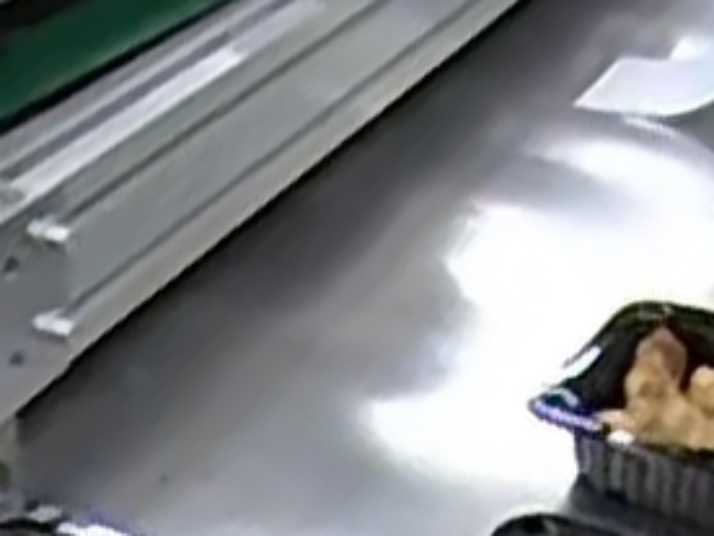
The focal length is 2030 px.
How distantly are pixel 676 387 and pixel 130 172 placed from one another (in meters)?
0.240

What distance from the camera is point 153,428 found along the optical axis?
928 mm

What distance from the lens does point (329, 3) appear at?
3.366 ft

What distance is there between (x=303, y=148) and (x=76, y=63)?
0.474 feet

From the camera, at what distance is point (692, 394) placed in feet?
2.733

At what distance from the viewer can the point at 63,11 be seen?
35.12 inches

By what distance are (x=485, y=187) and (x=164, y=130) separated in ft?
0.951

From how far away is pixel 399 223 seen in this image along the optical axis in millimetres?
1084

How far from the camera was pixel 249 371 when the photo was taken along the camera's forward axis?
97.5 cm

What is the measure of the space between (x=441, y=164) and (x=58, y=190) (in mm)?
371

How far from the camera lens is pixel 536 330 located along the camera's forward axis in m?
1.074

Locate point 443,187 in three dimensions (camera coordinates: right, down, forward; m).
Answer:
(0.048, -0.044, 1.111)

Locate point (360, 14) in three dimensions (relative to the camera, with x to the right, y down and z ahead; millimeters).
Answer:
(2, -132, 1060)

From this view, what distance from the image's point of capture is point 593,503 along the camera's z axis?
81.5 cm

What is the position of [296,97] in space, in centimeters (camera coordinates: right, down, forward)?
(-2.9, -8.3, 99.7)

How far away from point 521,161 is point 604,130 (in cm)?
7.3

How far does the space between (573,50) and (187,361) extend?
1.521ft

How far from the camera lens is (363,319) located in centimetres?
104.7
